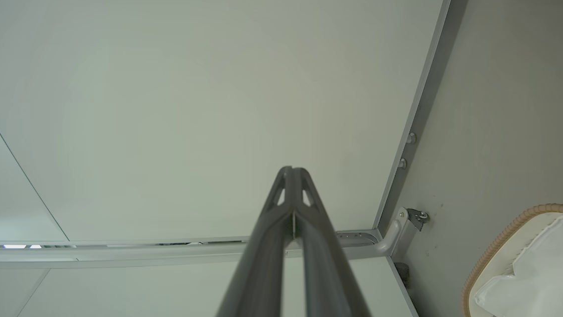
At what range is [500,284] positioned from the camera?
38.5cm

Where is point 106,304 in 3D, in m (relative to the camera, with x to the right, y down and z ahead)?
(-0.482, 0.403, 0.663)

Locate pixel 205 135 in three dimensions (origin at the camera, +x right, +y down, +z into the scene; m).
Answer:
(-0.216, -0.063, 0.691)

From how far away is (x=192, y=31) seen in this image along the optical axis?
55.0cm

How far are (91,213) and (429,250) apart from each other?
1.097 metres

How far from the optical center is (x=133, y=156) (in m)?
0.705

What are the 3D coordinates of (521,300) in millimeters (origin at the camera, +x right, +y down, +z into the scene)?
(391, 232, 375)

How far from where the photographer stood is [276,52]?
0.586 meters

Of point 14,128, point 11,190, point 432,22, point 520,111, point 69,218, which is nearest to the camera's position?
point 520,111

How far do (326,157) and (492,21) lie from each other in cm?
50.4

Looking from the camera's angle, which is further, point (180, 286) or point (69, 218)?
point (69, 218)

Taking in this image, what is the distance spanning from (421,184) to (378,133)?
224mm

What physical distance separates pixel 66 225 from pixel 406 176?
1.198m

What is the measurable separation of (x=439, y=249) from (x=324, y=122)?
491mm

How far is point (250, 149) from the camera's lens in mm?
728

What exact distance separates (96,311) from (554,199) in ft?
3.463

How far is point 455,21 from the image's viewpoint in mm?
588

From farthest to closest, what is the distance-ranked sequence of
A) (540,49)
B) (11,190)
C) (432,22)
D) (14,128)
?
(11,190)
(14,128)
(432,22)
(540,49)

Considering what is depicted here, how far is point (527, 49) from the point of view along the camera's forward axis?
42.2cm

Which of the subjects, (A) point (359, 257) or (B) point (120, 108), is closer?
(B) point (120, 108)

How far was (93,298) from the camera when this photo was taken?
67.4 cm

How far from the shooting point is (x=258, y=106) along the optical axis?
25.86 inches
